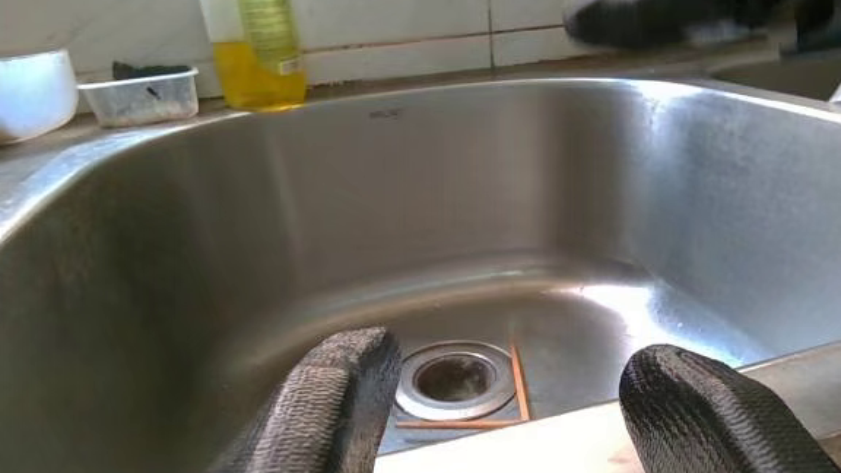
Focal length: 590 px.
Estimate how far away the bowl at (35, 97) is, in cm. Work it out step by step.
Actual size ≈ 5.2 cm
Edges: (30, 55), (40, 133)
Apparent size = sqrt((40 - 30)^2 + (133 - 55)^2) = 79 px
Depth = focal length * actual size / apparent size = 590 * 5.2 / 79 = 38.8 cm
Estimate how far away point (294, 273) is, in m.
0.523
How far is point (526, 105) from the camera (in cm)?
52.4
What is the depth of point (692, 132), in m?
0.444
